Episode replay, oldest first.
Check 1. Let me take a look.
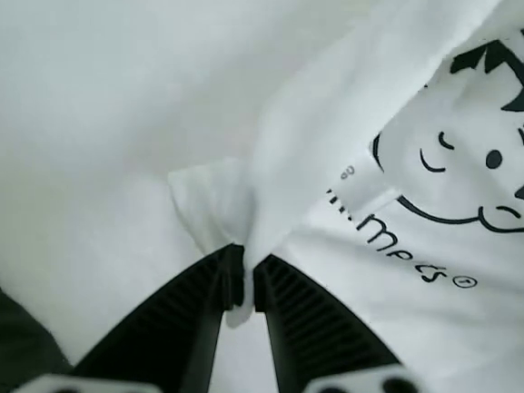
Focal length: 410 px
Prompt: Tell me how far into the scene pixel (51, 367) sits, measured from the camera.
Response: around 255mm

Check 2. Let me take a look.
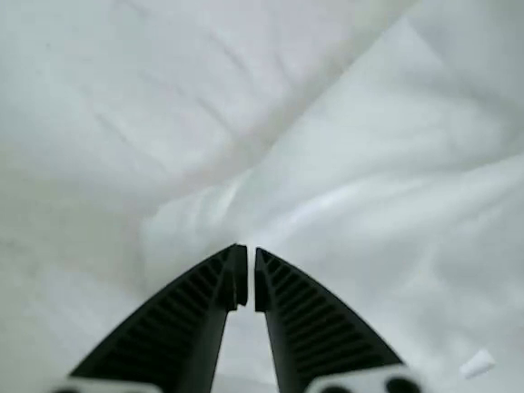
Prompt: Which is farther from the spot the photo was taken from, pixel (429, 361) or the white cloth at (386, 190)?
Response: pixel (429, 361)

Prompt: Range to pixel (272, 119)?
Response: around 152mm

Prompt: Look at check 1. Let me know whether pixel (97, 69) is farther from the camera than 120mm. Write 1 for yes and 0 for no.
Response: 1

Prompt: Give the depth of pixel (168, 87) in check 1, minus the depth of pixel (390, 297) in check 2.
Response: 35mm

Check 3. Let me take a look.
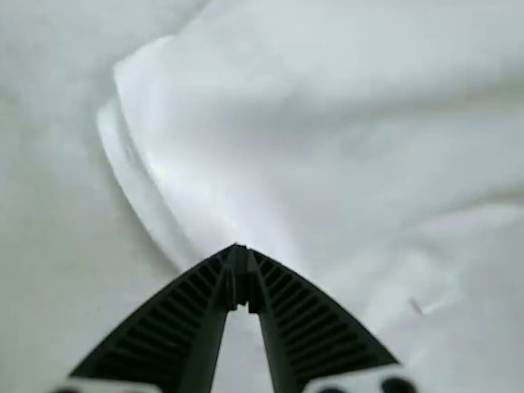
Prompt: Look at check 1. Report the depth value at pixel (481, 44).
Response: around 157mm

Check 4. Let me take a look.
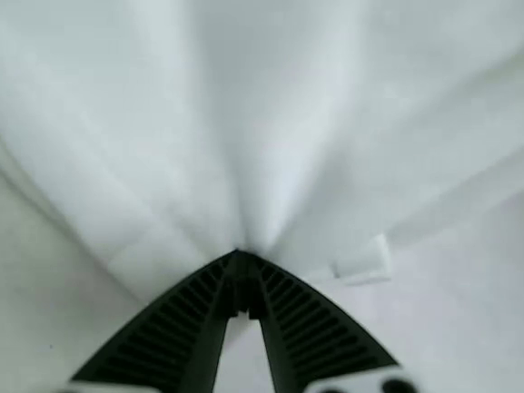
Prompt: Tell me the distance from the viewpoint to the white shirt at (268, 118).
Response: around 142mm

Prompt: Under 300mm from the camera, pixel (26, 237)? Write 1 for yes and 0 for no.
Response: 1

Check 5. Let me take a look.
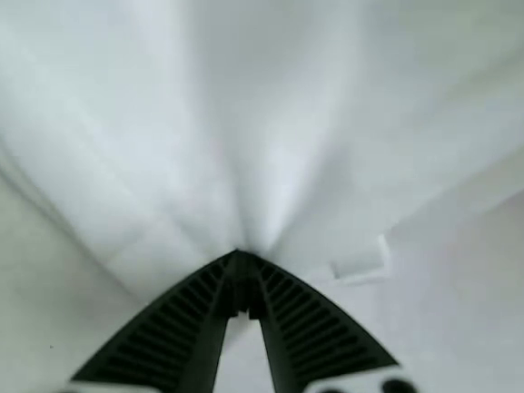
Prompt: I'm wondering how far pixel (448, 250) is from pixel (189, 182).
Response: around 85mm

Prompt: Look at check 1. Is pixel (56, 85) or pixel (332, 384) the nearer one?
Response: pixel (332, 384)

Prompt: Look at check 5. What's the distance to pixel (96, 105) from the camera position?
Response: around 138mm

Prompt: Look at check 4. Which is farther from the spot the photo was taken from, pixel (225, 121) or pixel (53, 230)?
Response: pixel (225, 121)

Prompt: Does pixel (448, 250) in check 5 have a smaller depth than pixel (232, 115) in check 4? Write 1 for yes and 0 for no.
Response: 1

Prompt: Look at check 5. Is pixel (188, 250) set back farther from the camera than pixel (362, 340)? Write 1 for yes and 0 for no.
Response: 1

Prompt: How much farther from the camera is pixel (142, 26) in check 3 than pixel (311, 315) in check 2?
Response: 48mm

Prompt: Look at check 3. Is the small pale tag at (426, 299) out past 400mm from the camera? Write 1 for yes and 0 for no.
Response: 0

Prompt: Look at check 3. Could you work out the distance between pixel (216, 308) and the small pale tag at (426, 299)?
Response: around 88mm

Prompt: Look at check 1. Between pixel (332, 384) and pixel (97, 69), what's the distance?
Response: around 200mm

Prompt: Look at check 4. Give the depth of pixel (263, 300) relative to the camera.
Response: around 113mm

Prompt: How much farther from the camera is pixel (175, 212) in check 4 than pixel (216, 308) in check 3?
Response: 38mm

